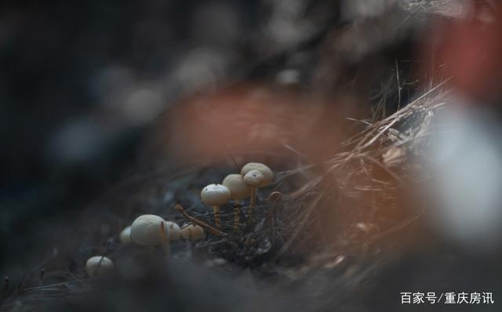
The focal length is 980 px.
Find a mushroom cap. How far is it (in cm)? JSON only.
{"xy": [148, 230], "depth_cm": 57.2}
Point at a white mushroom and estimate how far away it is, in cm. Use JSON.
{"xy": [256, 179], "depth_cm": 60.7}
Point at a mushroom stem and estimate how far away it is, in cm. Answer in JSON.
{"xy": [198, 221], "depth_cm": 61.3}
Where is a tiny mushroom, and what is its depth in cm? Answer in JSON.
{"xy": [237, 193], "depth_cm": 62.4}
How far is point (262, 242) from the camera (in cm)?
58.9
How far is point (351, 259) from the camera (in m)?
0.538
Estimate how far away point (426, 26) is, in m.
0.643
